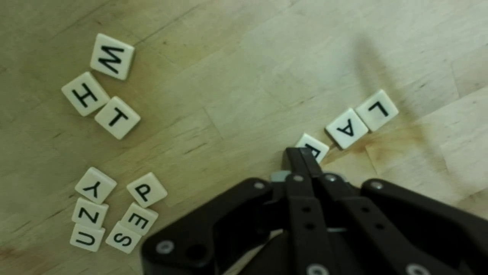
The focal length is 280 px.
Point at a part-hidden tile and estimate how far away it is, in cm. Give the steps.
Position in the image: (316, 143)
Edge pixels: (300, 138), (325, 156)
Span in the image = √((325 - 300)² + (156 - 138)²) = 31 px
Real span ≈ 1.9 cm
Depth = focal length · real span / span in the image = 280 · 1.9 / 31 = 17.2 cm
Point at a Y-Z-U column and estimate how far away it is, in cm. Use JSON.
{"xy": [89, 212], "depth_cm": 17.9}
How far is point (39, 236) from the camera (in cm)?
19.0
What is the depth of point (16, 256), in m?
0.195
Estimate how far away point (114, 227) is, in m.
0.184
